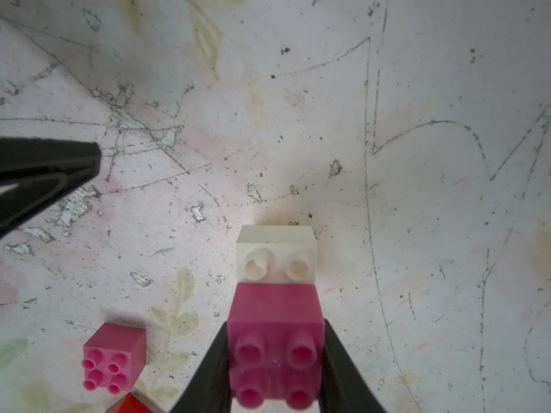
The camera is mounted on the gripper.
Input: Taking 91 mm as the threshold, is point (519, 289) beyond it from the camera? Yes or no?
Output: Yes.
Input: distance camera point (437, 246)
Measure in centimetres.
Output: 15.0 cm.
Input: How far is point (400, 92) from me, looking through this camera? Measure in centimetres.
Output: 12.8 cm.
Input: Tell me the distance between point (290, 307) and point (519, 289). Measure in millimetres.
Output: 176 mm.
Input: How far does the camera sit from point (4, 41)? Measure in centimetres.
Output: 12.4 cm.
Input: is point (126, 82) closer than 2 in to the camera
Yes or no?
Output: No.
